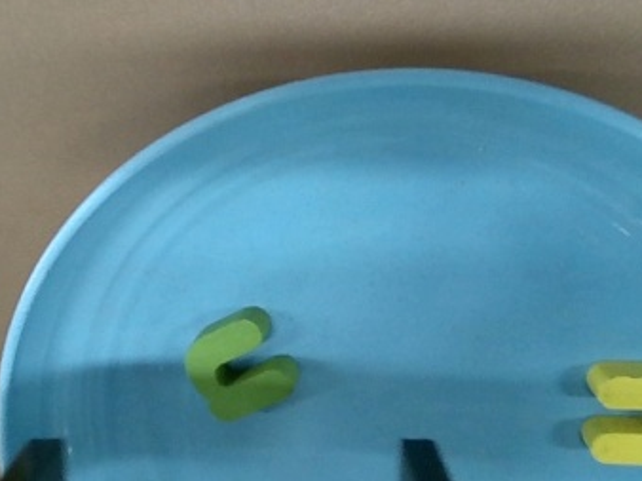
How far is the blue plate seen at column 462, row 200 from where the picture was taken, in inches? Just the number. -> 6.6
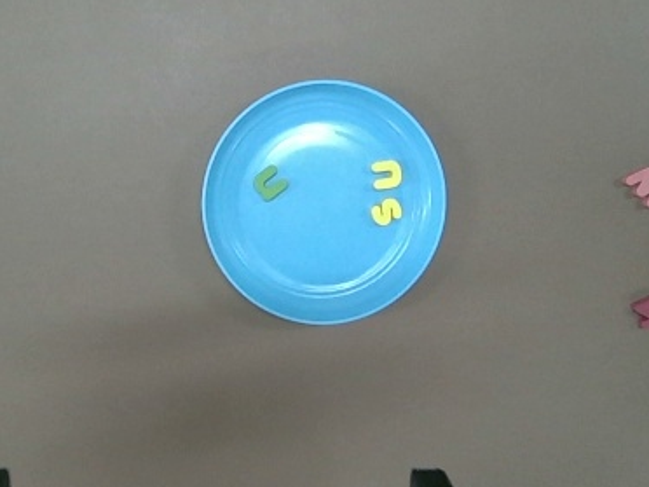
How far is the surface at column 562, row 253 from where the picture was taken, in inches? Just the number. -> 23.8
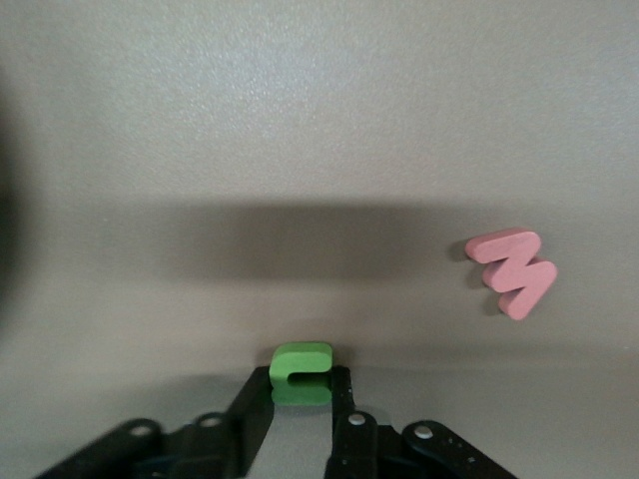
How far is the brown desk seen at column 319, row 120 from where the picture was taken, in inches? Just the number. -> 5.2
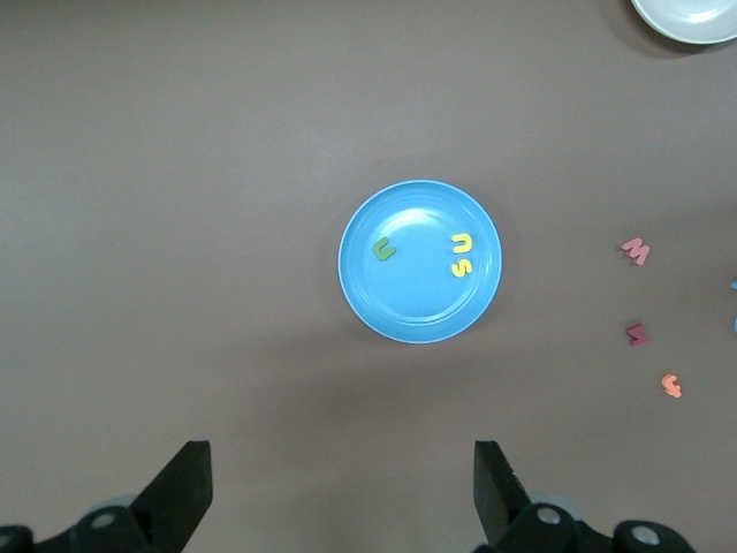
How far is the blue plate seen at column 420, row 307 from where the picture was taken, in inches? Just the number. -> 22.1
